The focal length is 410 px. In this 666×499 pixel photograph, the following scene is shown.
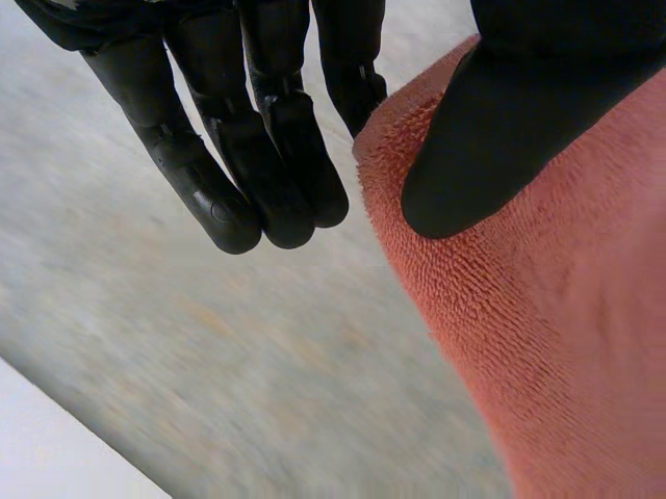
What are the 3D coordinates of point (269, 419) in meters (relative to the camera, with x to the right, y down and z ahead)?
(-0.090, 0.231, 0.564)

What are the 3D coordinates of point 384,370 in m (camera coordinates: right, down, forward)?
(0.070, 0.162, 0.562)

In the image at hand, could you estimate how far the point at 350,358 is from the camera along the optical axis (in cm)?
56.8

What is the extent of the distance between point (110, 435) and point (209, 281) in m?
0.26

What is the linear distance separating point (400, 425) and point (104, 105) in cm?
66.7

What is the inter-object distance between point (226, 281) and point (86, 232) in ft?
0.77

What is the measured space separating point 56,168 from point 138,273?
22.1 cm

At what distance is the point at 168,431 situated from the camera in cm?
57.0

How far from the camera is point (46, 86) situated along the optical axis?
25.98 inches

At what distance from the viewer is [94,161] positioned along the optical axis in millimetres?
636

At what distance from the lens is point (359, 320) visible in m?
0.57

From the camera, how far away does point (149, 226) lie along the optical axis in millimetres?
619

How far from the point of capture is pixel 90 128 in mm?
644

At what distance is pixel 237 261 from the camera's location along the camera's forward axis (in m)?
0.60

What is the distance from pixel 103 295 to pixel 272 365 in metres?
0.28

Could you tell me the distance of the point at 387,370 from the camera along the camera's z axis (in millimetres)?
562

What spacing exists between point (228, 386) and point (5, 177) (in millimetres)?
487

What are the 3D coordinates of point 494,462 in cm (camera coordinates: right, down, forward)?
(21.3, 27.8, 53.7)
